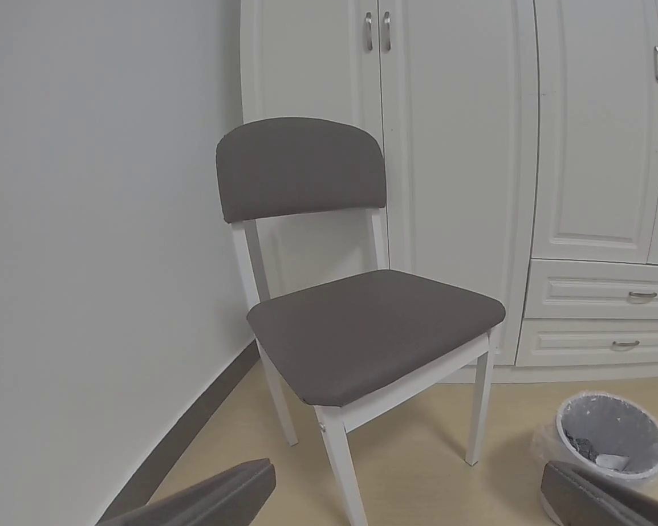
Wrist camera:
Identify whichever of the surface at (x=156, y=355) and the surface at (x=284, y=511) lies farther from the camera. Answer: The surface at (x=156, y=355).
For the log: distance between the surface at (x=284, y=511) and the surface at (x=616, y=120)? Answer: Approximately 128.9 cm.
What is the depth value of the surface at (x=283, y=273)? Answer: Approximately 93.7 cm.
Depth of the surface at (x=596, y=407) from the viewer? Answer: Approximately 39.4 cm.
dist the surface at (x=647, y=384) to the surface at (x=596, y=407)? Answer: Approximately 61.2 cm.
